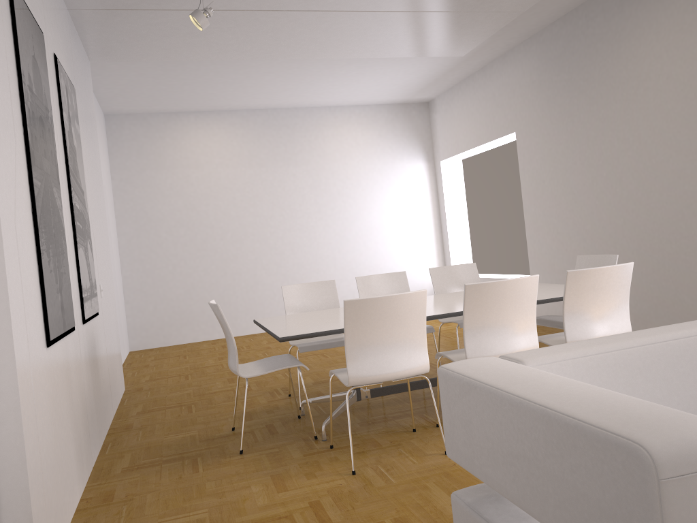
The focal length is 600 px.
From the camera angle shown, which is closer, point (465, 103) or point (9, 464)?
point (9, 464)

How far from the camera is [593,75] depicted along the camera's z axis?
20.8 feet

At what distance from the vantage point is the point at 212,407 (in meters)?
4.97

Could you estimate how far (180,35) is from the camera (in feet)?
18.4

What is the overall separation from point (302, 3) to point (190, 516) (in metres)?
4.12

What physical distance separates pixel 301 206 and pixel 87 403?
6138 mm

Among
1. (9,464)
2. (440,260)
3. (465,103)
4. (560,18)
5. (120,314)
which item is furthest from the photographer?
(440,260)

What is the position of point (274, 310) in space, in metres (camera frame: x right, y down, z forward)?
(-1.16, 0.96, 9.49)

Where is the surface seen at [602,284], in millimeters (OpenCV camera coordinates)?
(1515, 215, 3596)

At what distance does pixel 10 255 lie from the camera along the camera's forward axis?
239cm

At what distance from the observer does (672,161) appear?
5.47m

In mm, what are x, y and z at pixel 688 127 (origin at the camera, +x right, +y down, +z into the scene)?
(2967, -1057, 5267)

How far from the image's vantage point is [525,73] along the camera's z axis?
7503mm

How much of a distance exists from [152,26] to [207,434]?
11.6 ft

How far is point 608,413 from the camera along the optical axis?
109 centimetres

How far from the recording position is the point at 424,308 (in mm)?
3310

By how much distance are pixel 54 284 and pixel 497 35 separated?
19.2 feet

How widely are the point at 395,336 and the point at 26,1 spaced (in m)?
2.68

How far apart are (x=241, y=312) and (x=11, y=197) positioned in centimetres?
695

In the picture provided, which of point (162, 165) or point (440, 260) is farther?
point (440, 260)

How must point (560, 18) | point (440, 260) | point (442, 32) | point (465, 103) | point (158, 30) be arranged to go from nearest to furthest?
point (158, 30)
point (442, 32)
point (560, 18)
point (465, 103)
point (440, 260)

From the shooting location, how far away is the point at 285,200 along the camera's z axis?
9582 millimetres

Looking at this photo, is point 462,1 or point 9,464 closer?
point 9,464
